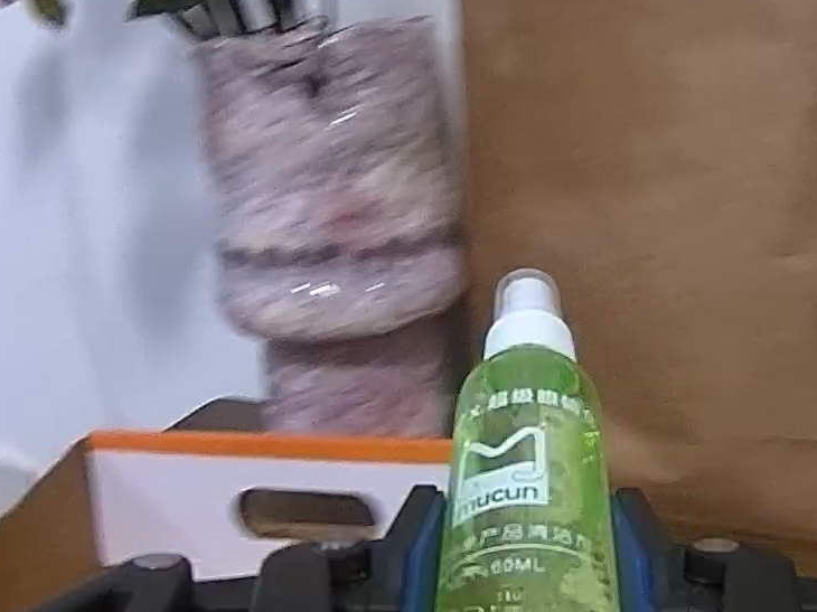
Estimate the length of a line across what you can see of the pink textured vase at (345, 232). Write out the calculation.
True size ≈ 12.1 cm
Edges: (217, 245), (459, 222)
Size in pixels = sqrt((459 - 217)^2 + (245 - 222)^2) = 243 px
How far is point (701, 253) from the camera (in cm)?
36.4
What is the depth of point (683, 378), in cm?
37.9
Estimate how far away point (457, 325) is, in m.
0.451
